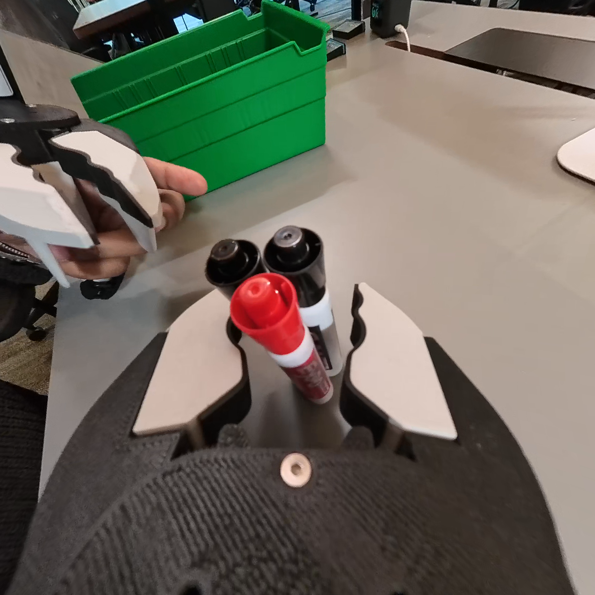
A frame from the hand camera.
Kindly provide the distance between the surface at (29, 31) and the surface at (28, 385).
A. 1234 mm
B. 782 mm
A.
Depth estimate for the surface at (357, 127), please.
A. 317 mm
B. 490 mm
A.
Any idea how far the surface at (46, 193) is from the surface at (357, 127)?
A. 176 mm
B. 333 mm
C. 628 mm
B.
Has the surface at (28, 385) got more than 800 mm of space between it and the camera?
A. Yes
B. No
A.
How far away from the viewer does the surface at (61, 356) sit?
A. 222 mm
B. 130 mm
A.
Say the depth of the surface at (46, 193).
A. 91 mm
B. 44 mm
A.
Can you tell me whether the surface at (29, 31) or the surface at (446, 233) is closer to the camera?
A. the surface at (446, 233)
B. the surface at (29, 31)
A.
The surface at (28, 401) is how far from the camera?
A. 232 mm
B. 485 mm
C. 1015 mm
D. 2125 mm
A.
